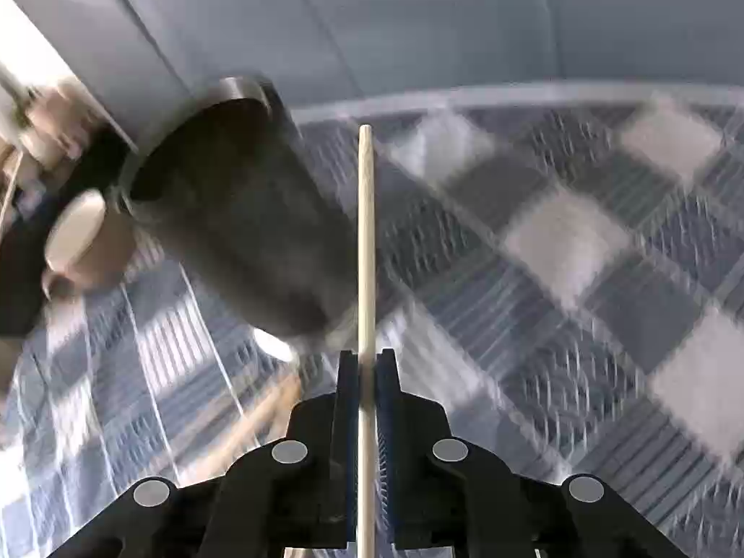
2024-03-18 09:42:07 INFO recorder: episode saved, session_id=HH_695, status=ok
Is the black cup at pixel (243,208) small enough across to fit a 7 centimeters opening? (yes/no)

no

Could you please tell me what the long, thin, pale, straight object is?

A wooden stick

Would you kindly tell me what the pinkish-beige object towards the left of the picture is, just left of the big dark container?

It is a mug with a handle.

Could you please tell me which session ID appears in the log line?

HH_695

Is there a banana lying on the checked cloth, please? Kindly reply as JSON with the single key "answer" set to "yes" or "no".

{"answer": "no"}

